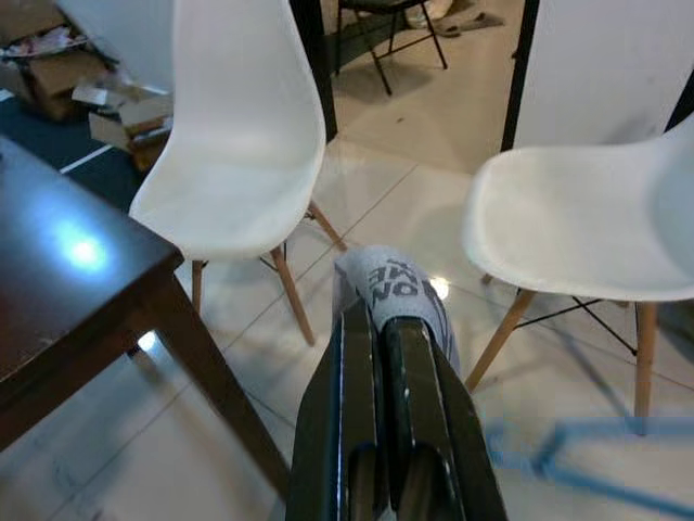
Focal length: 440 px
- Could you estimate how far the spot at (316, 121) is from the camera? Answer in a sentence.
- Its depth is about 97.2 centimeters.
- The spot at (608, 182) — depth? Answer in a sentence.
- The camera is 87.9 centimeters from the spot at (608, 182).
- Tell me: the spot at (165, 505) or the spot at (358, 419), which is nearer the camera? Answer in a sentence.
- The spot at (358, 419) is closest.
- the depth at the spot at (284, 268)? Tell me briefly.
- Close to 102.2 centimeters.
